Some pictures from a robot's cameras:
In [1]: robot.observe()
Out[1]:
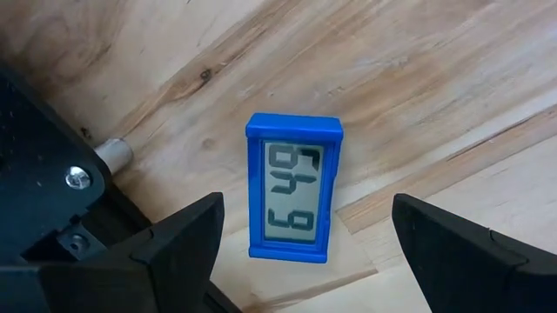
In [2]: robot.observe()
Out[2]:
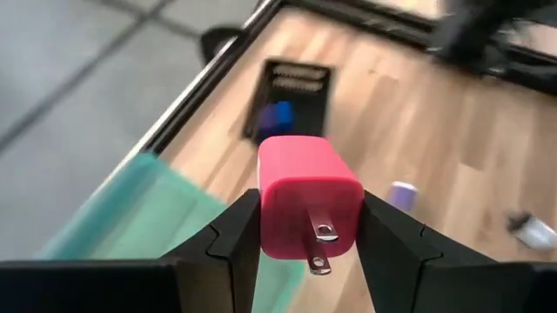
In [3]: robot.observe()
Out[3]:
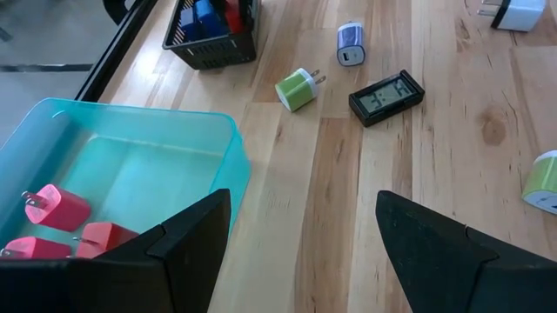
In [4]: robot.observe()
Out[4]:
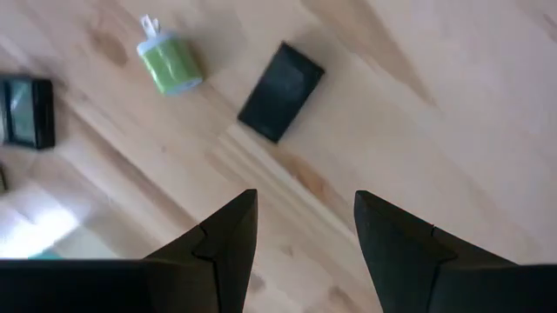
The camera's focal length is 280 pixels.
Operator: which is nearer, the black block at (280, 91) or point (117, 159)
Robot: the black block at (280, 91)
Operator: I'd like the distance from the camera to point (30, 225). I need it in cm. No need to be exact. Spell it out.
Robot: twenty-eight centimetres
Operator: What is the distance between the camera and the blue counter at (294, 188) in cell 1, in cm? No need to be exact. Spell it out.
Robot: eleven centimetres
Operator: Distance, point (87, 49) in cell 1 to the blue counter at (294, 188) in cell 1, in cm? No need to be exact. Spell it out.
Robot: nine centimetres
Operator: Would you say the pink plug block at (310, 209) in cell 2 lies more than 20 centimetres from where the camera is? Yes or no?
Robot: no
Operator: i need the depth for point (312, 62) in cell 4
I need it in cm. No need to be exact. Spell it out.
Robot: eighteen centimetres
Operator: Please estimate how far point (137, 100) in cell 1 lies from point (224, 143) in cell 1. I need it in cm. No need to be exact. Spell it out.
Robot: four centimetres
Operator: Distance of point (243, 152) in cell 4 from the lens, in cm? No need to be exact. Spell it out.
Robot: twenty-two centimetres
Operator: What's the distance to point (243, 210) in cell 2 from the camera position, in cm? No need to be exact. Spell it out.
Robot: nine centimetres
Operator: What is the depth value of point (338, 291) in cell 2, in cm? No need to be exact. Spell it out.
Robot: thirty-four centimetres
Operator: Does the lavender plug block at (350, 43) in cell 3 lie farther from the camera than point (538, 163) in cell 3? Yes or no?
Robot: yes
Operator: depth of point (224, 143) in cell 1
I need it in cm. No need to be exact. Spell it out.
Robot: twelve centimetres
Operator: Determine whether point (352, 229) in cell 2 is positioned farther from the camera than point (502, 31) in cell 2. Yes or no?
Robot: no
